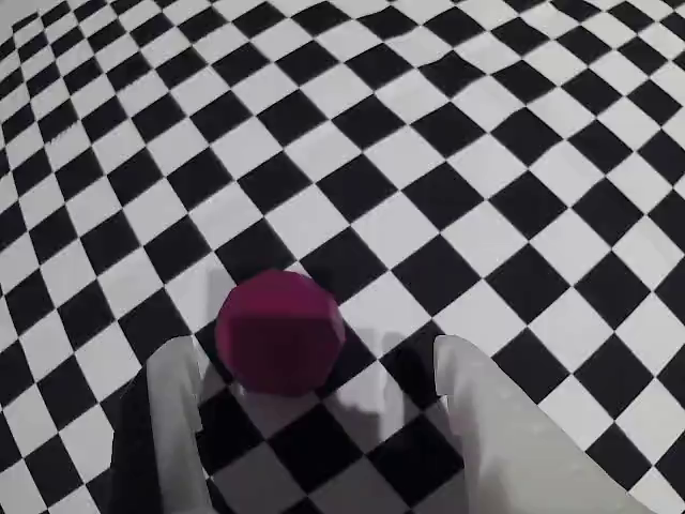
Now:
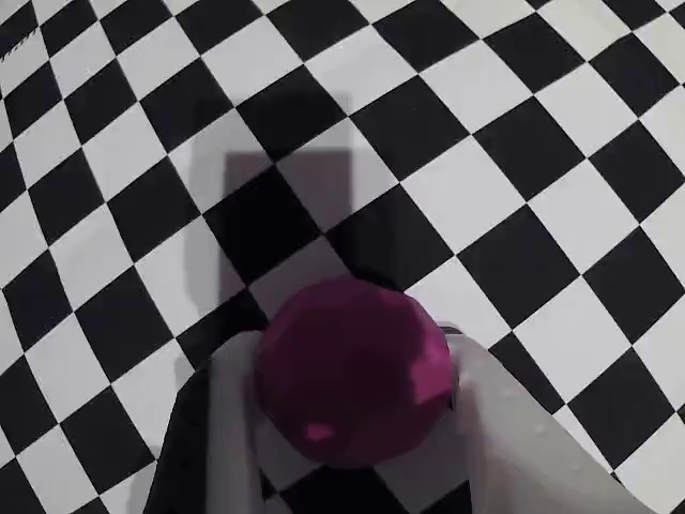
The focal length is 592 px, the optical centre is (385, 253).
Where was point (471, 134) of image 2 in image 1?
[400, 190]
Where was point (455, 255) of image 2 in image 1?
[389, 270]
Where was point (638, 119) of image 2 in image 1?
[528, 169]
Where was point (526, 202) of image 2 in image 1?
[439, 232]
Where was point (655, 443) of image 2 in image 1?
[556, 398]
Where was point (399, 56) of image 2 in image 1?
[349, 140]
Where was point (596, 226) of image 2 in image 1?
[493, 245]
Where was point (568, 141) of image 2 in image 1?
[471, 189]
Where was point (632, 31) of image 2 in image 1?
[525, 105]
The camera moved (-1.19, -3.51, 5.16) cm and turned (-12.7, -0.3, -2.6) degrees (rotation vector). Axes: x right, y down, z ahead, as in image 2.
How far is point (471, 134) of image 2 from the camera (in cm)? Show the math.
Match in image 1: (400, 190)
Lens distortion: small
Corrected for the turn = (400, 190) rotated by (12.7, 0.3, 2.6) degrees = (410, 53)
Shift in y = 53 − 134 = -81 px
Pixels from centre = 53 − 253 = -200 px
Depth = (focal length × move down − pixels from centre × move ahead) / shift = (592 × (-3.51) − (-200) × 5.16) / (-81) = (-2077.92 − (-1032)) / (-81) = -1045.92 / (-81) = 12.9 cm
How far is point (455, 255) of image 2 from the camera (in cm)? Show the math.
Match in image 1: (389, 270)
Lens distortion: small
Corrected for the turn = (389, 270) rotated by (12.7, 0.3, 2.6) degrees = (394, 138)
Shift in y = 138 − 255 = -117 px
Pixels from centre = 138 − 253 = -115 px
Depth = (focal length × move down − pixels from centre × move ahead) / shift = (592 × (-3.51) − (-115) × 5.16) / (-117) = (-2077.92 − (-593.4)) / (-117) = -1484.52 / (-117) = 12.7 cm
